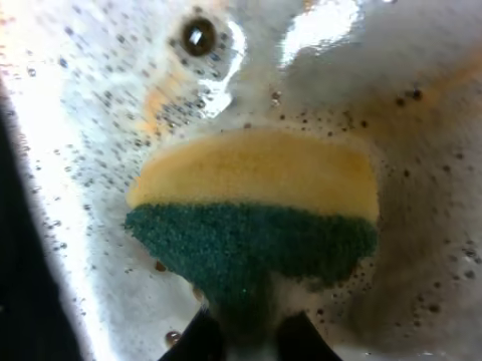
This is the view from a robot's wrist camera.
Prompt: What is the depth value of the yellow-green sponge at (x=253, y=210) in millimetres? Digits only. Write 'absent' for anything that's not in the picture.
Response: 73

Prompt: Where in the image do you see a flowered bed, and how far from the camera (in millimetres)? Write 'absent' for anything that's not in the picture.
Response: absent

